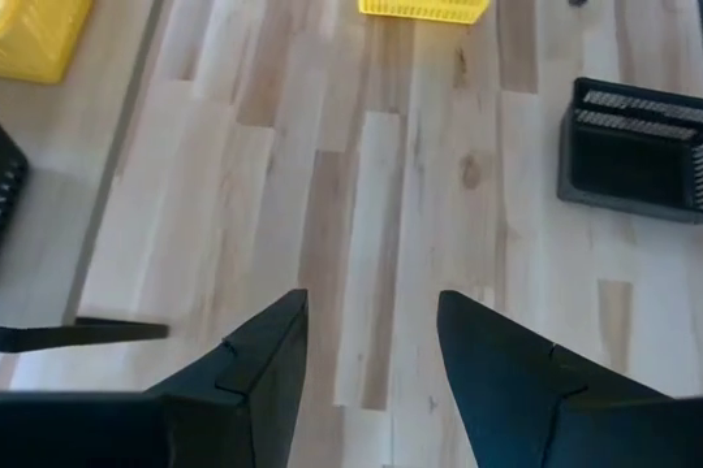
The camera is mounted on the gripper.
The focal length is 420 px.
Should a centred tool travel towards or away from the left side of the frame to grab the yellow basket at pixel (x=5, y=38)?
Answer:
Towards
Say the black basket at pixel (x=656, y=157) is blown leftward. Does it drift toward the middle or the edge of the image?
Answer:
The middle
